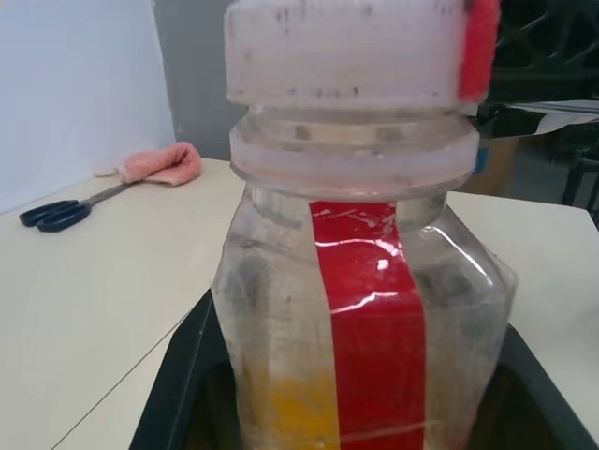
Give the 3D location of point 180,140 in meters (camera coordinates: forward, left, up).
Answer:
(0.853, 0.274, 0.200)

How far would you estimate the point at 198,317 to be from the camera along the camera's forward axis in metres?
0.07

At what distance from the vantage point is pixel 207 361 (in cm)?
6.1

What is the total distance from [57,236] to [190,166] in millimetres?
247

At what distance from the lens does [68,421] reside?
9.98 inches

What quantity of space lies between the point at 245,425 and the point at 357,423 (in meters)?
0.02

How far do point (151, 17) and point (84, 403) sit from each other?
75.3cm

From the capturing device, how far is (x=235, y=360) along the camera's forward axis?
62mm

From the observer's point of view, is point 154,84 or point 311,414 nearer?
point 311,414

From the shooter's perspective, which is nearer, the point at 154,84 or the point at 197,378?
the point at 197,378

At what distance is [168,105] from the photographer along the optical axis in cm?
81.9

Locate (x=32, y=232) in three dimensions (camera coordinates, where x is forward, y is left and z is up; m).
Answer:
(0.492, 0.358, -0.008)

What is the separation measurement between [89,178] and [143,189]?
0.13 meters

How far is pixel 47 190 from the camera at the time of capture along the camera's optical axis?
60.3cm

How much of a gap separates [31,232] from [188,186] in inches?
9.23

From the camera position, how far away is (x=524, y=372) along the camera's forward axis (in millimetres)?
62

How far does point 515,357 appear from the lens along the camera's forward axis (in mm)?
64

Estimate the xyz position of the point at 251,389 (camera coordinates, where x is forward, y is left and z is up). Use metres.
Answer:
(0.061, 0.008, -0.027)

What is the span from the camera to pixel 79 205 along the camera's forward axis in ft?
1.76

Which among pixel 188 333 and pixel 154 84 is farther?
pixel 154 84

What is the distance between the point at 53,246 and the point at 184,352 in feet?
1.62
